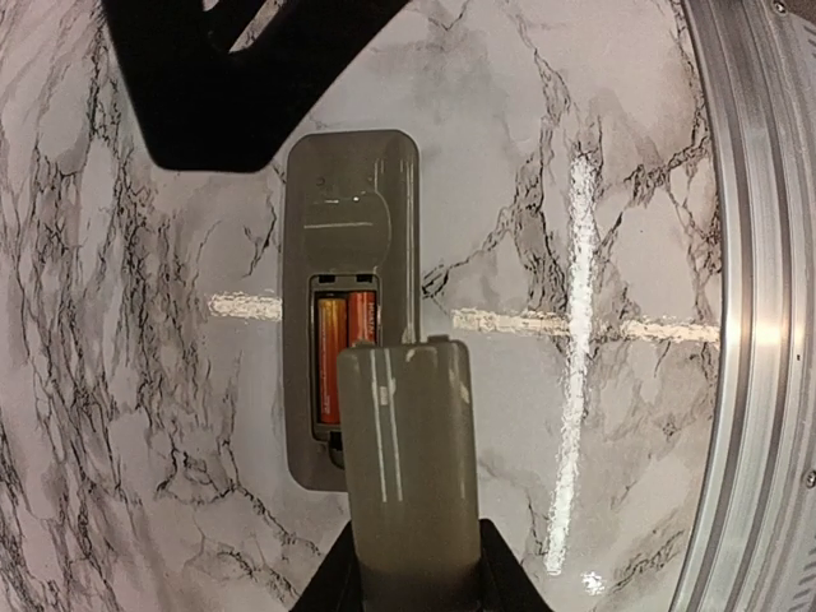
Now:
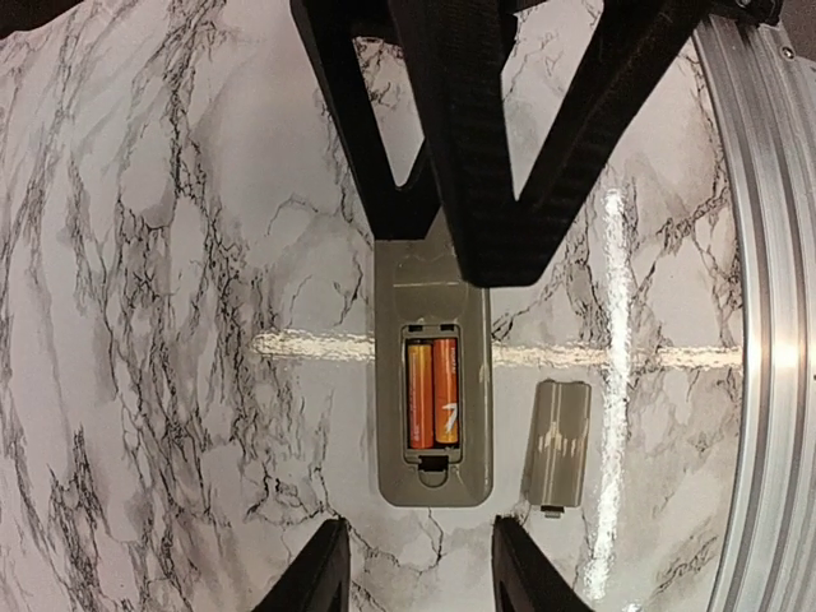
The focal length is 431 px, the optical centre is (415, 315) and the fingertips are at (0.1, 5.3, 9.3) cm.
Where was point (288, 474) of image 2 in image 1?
[196, 448]
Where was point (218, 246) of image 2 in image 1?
[127, 191]
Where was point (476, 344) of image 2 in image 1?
[399, 299]
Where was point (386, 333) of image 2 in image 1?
[294, 284]
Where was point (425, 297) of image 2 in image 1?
[339, 241]
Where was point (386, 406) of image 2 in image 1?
[294, 371]
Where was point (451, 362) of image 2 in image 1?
[369, 321]
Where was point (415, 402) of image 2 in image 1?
[325, 367]
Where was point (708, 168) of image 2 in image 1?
[687, 114]
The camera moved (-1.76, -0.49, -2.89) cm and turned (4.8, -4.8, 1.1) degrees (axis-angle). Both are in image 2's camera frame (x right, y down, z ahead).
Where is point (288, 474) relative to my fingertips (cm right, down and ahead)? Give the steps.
Match in image 1: (196, 448)
Lens distortion: too large to triangulate
Depth by eye ≈ 19.5 cm
Right of the camera ≈ -6.2 cm
Down from the camera ≈ 7.8 cm
From the fingertips = (right, down, depth) - fingertips = (-6.2, 7.8, 19.5) - (0.1, 5.3, 9.3) = (-6.3, 2.5, 10.2) cm
Between the fingers? no
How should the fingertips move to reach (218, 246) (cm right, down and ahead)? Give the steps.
Match in image 1: (127, 191)
Lens distortion: too large to triangulate
Depth by eye ≈ 21.1 cm
Right of the camera ≈ -10.5 cm
Down from the camera ≈ -3.6 cm
From the fingertips = (right, down, depth) - fingertips = (-10.5, -3.6, 21.1) - (0.1, 5.3, 9.3) = (-10.6, -8.9, 11.8) cm
Between the fingers? no
